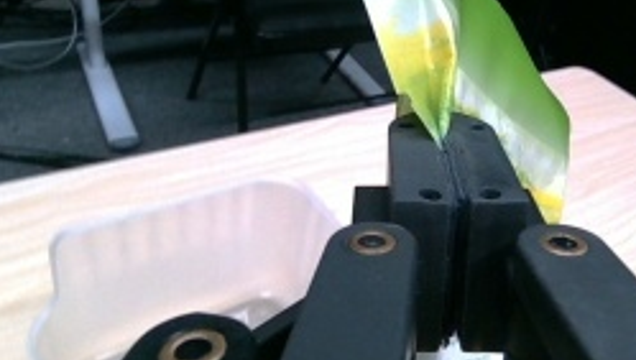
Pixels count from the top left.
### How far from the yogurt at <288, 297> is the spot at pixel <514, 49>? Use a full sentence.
I can't see the yogurt here.

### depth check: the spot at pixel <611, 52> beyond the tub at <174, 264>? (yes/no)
yes

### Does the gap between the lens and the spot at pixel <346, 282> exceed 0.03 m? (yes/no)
yes

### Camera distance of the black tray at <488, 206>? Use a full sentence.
I can't find the black tray in this picture.

